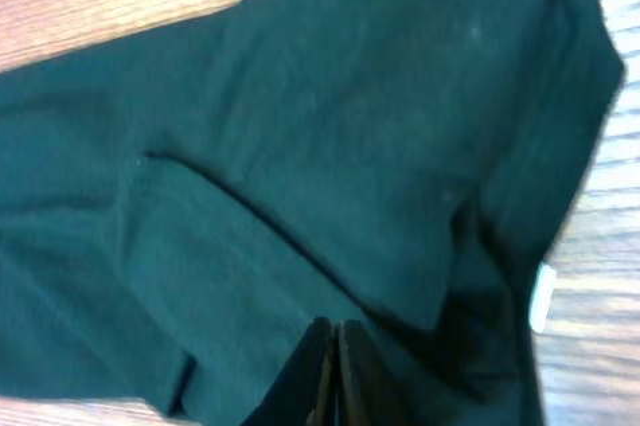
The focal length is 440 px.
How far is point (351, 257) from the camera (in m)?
0.17
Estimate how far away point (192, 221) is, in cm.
18.8
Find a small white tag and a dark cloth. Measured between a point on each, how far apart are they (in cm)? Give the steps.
Small white tag: at (546, 276), depth ≈ 17.3 cm
Dark cloth: at (295, 159), depth ≈ 17.2 cm
Gap across the image ≈ 11.0 cm
Depth gap = 17.3 − 17.2 = 0.1 cm
Distance = √(gap across the image² + depth gap²) = √(11.0² + 0.1²) = 11.0 cm
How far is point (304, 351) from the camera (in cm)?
7.5
